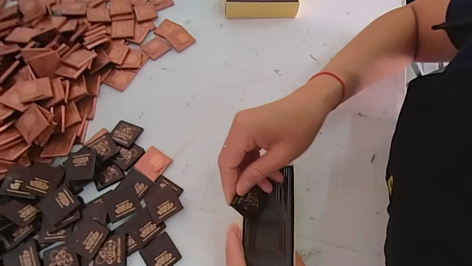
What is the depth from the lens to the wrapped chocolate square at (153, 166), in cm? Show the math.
Opposite edges: (162, 152), (143, 174)
True size parallel to the image plane ≈ 3.6 cm
Size in the image = √((162 - 143)² + (174 - 152)²) = 29 px
Focal length ≈ 280 px
Depth = focal length · true size / size in the image = 280 · 3.6 / 29 = 34.8 cm
